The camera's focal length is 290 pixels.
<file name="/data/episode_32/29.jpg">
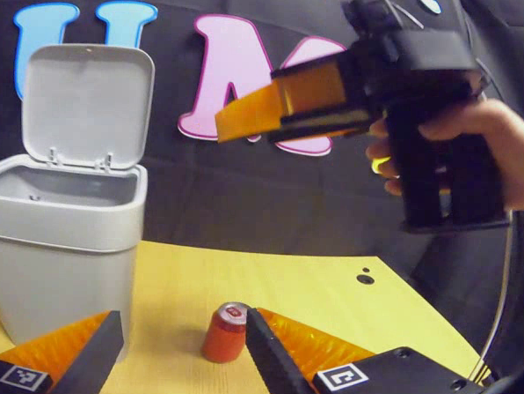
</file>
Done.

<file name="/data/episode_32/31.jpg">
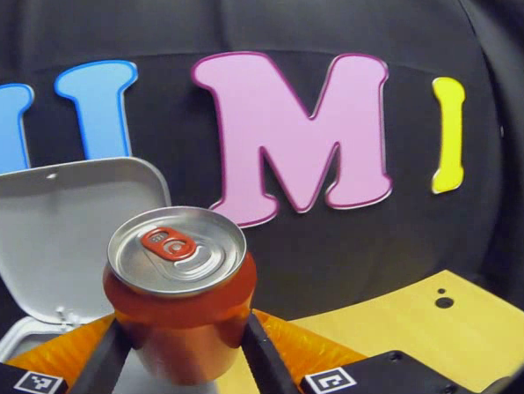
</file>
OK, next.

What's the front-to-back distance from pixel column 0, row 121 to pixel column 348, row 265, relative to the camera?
29.5 cm.

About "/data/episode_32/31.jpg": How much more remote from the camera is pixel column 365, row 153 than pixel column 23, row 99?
19.9 cm.

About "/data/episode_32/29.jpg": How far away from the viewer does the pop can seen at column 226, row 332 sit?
33.7 cm.

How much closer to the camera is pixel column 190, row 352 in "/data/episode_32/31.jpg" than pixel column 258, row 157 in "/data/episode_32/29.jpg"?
54.1 cm.

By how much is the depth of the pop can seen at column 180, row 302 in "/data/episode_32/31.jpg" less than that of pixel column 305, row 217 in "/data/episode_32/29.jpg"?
66.0 cm.

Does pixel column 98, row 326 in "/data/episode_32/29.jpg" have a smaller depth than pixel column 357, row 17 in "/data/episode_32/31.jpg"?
Yes.

